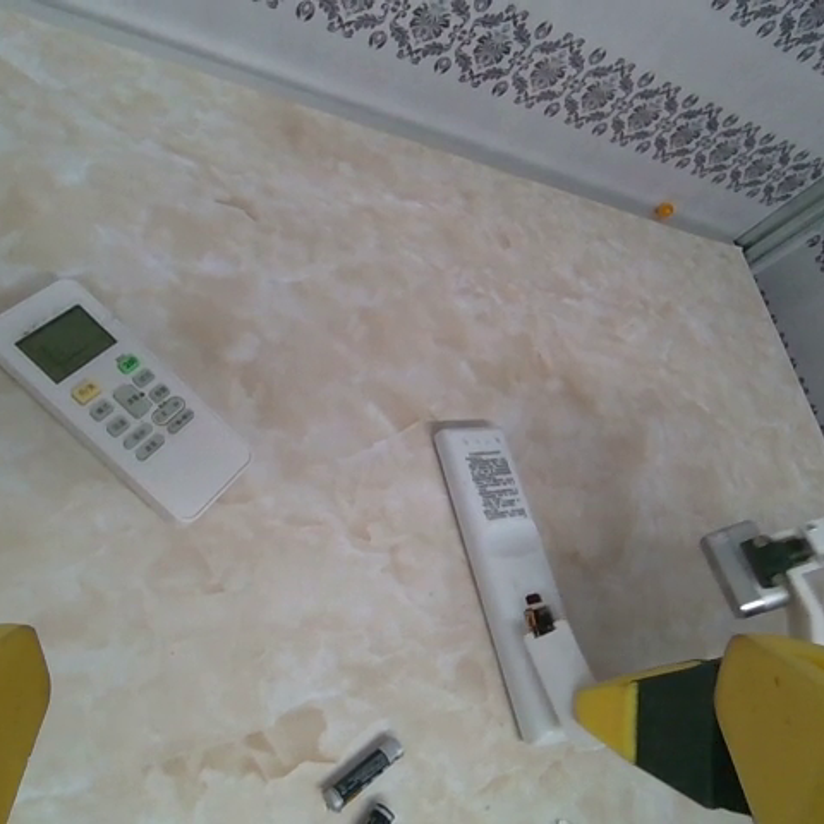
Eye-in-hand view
If you cut out the grey-capped battery at (347,788) and the white remote control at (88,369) and pasted them in a row reversing their left-to-right order, which would be leftmost, the white remote control or the grey-capped battery at (347,788)?

The grey-capped battery

Which way in the image should the grey-capped battery at (347,788) be dragged so it ends up nearer the white remote control, right or left?

Left

If y grows downward from the top of the photo, does the white remote control have a bigger y than the grey-capped battery at (347,788)?

No

If the photo is cropped starting at the lower edge, would the grey-capped battery at (347,788) be removed before the white remote control?

Yes

